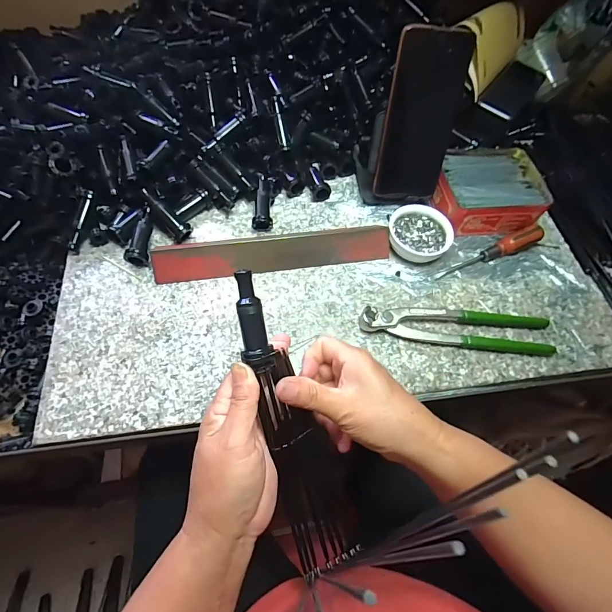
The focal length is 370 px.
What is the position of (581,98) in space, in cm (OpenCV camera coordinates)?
(45.9, -34.5, 61.1)

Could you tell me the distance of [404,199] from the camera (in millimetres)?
458

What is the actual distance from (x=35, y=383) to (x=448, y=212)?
471 mm

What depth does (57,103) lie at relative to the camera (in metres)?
0.427

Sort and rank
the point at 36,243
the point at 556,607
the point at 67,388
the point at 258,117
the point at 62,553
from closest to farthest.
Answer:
1. the point at 556,607
2. the point at 67,388
3. the point at 36,243
4. the point at 258,117
5. the point at 62,553

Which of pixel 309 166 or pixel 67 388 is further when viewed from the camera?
pixel 309 166

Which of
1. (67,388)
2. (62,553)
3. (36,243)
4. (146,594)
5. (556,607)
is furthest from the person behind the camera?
(62,553)

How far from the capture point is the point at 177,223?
0.404m

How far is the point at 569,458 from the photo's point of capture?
810mm

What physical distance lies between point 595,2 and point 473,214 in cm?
43.4

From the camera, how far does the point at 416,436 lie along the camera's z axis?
258mm

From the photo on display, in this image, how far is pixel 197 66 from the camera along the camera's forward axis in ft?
1.478

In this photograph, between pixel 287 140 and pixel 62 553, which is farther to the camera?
pixel 62 553

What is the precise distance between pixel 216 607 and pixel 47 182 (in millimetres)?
422

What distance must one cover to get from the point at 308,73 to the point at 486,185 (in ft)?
0.881

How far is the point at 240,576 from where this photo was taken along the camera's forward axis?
0.251 metres

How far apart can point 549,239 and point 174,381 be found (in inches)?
18.89

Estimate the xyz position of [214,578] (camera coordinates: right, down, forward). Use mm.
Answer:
(-58, 172, 232)

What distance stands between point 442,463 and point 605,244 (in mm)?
377

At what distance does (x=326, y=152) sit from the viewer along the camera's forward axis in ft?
1.574

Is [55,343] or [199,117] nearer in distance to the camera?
[55,343]

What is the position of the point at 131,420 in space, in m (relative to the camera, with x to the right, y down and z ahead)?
(-0.154, 0.102, 0.325)

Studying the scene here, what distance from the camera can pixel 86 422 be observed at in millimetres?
322
